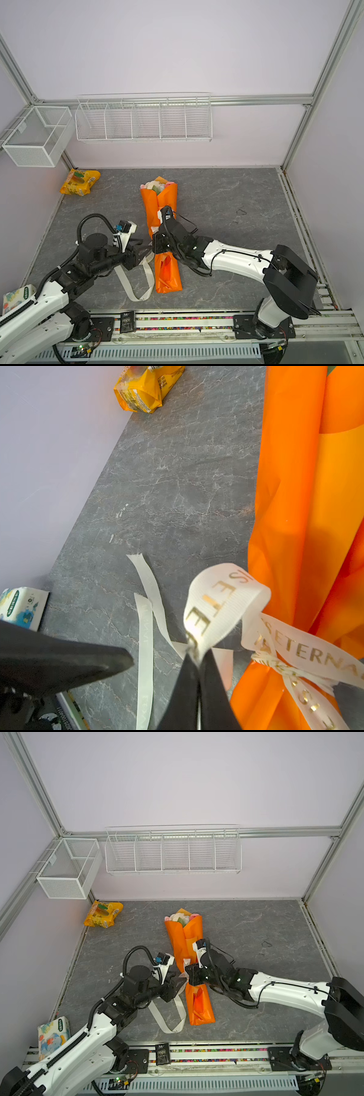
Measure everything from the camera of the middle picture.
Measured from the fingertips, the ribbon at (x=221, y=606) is 3 cm away.
